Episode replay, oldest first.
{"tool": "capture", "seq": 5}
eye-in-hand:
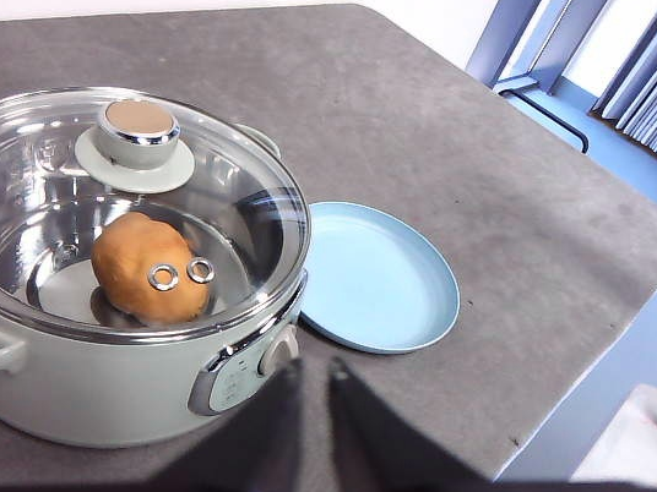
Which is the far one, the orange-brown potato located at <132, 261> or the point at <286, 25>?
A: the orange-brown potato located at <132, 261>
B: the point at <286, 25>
B
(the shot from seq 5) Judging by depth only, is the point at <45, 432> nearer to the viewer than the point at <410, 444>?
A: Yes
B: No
B
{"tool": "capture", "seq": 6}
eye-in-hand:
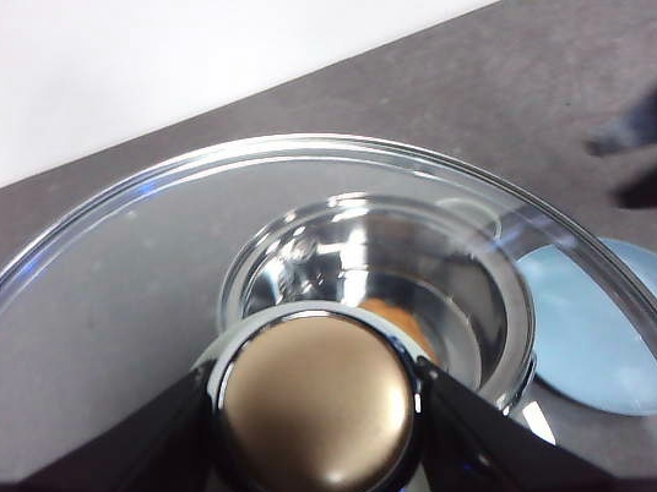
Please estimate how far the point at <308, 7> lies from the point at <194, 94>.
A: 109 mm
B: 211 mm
B
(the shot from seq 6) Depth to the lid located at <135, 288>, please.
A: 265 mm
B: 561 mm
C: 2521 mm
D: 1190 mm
B
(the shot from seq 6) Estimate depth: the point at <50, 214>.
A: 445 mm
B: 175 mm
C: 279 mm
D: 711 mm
D
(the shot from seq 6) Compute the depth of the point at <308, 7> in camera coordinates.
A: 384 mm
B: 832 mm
B
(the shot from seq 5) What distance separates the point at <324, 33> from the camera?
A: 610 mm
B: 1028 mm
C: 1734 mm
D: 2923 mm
B
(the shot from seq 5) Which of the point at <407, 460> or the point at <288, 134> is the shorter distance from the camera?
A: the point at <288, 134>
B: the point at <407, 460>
B
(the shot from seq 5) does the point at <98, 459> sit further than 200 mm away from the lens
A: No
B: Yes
B
